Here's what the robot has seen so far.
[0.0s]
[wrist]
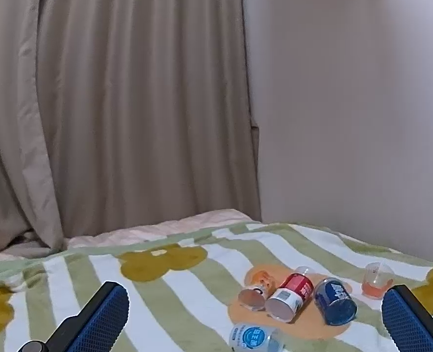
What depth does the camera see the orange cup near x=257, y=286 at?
About 58.7 centimeters
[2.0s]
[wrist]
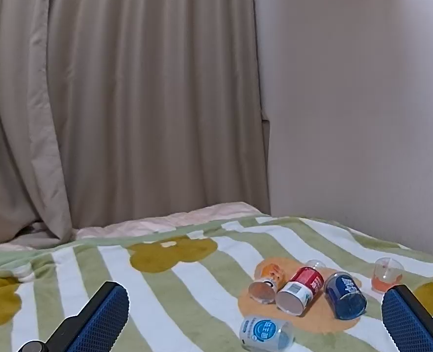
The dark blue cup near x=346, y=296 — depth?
About 47.1 centimeters
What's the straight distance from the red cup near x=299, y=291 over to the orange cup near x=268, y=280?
About 8.2 centimeters
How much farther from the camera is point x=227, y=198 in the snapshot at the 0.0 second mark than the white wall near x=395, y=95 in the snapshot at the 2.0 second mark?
62.2 centimeters
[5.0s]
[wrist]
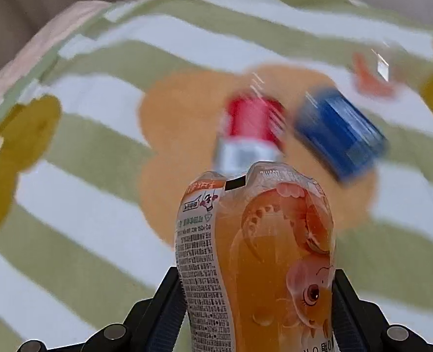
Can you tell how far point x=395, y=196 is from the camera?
About 26.0 centimeters
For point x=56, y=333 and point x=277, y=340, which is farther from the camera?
Point x=56, y=333
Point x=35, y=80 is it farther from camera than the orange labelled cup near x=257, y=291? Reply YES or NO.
YES
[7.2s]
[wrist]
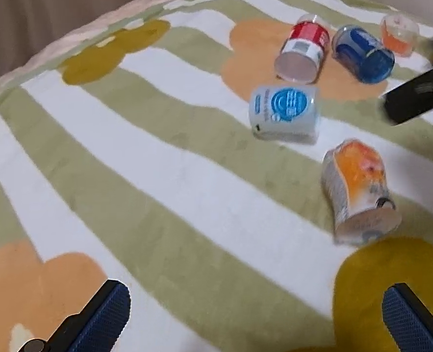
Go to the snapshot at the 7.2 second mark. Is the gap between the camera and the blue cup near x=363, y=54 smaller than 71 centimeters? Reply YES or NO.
YES
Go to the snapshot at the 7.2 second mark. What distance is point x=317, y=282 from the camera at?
About 22.6 centimeters
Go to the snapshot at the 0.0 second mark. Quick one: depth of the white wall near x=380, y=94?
About 84.3 centimeters
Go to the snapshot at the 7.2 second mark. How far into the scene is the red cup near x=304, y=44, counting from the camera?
About 38.4 centimeters
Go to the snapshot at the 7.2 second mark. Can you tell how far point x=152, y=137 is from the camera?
About 38.7 centimeters
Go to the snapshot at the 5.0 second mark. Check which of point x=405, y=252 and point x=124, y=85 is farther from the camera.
Point x=124, y=85
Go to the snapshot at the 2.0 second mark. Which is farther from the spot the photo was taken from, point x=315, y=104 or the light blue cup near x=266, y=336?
Point x=315, y=104
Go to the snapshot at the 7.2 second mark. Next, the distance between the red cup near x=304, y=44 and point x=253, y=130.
About 15.7 centimeters
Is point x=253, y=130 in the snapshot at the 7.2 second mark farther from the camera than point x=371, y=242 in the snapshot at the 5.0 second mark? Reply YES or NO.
YES
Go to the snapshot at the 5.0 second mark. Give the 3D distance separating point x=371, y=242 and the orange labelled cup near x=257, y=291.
About 21.5 centimeters
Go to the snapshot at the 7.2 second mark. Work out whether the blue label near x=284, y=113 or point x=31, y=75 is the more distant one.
Point x=31, y=75
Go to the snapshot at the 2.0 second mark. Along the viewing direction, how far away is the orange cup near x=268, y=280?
About 58.7 centimeters
